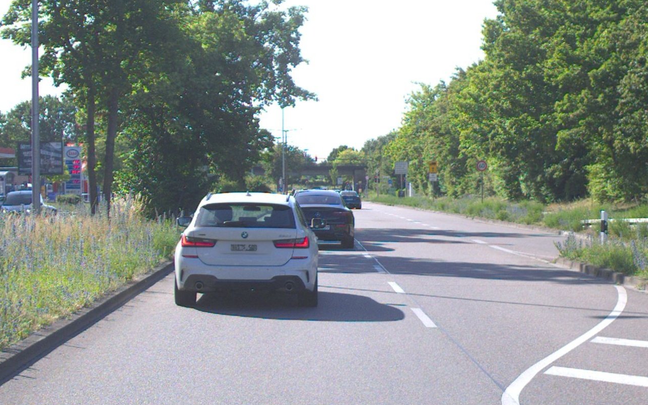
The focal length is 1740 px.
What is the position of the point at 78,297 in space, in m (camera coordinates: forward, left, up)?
(19.57, 2.75, -1.06)

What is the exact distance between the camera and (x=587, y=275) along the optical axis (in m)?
29.9

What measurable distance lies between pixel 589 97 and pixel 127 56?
111ft

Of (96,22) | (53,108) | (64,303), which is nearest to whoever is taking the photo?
(64,303)

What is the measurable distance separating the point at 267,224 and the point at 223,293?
1180 millimetres

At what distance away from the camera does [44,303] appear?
17.7 meters

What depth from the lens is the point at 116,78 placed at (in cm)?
4417

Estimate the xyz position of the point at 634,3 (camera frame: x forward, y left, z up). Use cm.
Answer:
(6972, -1247, 796)

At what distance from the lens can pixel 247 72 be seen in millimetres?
59554

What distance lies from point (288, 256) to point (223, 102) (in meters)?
38.6

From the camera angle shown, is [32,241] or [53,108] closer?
[32,241]

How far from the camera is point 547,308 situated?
2216 centimetres

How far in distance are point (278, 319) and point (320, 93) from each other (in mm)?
52205

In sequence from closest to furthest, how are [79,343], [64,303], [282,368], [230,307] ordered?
[282,368] → [79,343] → [64,303] → [230,307]

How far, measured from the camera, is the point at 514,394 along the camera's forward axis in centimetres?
1285

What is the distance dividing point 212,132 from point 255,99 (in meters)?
2.22

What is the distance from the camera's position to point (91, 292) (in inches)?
809

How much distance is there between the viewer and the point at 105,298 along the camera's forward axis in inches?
811

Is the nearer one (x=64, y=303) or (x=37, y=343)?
(x=37, y=343)

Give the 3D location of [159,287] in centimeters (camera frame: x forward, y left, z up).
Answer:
(2549, 241, -123)

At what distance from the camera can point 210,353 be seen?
15788 mm

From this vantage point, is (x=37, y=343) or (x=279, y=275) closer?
(x=37, y=343)

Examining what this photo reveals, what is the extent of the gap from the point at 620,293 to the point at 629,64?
4571 centimetres
